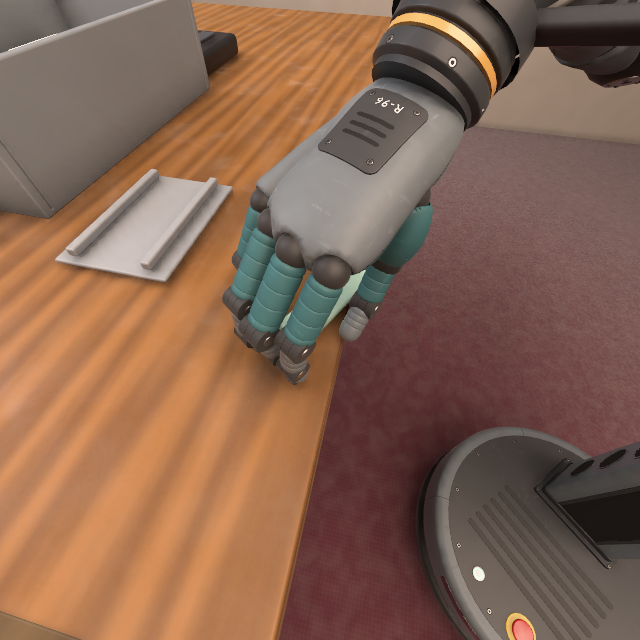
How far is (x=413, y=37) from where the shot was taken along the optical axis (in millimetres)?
126

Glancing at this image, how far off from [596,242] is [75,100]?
6.386 ft

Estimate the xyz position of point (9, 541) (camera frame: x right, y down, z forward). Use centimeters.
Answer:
(-14.9, 10.6, 15.0)

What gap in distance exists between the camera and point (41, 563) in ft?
0.48

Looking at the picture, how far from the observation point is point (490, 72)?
0.429 feet

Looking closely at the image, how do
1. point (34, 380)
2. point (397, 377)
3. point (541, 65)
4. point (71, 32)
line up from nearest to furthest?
point (34, 380) → point (71, 32) → point (397, 377) → point (541, 65)

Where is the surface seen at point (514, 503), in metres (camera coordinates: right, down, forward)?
(0.395, 0.373, 0.636)

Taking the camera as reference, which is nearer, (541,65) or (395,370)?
(395,370)

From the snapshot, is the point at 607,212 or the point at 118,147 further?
the point at 607,212

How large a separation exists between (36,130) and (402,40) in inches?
12.56

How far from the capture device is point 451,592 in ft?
1.86

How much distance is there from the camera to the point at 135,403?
192 mm

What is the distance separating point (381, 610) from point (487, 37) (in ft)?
3.14

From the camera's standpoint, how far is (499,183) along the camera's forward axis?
1.77 m

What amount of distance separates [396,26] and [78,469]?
10.40 inches

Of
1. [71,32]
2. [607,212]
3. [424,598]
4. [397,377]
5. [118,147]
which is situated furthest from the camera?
[607,212]

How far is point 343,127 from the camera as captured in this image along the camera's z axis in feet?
0.46

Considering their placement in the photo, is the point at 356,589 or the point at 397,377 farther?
the point at 397,377

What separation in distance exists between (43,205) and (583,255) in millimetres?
1852

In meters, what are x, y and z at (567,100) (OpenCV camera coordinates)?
(1.584, -1.405, 2.003)

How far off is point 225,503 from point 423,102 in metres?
0.21

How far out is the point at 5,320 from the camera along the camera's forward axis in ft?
0.74

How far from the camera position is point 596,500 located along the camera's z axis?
54.2 centimetres
